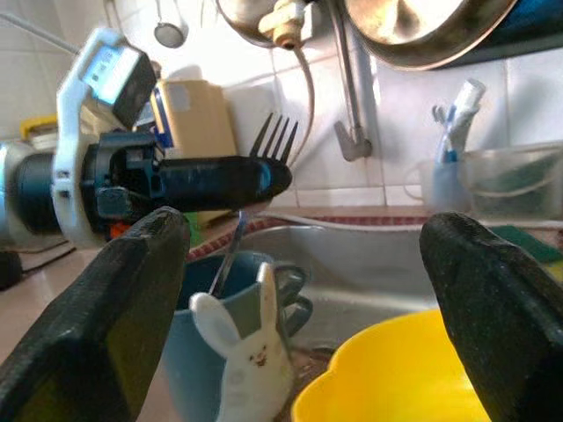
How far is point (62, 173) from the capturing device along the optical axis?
0.17 meters

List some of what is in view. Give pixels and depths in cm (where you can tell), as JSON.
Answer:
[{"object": "mug", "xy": [225, 352], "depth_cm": 20.4}, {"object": "bowl", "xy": [388, 378]}]

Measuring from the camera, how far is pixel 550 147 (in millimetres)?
413

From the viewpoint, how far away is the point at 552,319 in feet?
0.18

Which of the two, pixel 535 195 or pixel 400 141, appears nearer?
pixel 535 195

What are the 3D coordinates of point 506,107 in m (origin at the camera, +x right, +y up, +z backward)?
(0.321, 0.137, -0.505)

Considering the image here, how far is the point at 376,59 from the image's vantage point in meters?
0.58

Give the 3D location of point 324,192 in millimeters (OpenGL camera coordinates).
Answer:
(84, 21, -717)

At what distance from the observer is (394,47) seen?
510mm

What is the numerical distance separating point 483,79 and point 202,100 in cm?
48.8

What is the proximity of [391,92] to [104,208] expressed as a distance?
0.54 meters

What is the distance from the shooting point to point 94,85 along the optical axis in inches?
6.97

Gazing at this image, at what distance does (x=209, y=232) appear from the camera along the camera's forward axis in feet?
2.24

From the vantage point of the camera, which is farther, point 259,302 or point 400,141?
point 400,141

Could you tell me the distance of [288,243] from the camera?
26.57 inches

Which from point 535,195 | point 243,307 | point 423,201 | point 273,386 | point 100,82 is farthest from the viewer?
point 423,201

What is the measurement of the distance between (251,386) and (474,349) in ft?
0.58
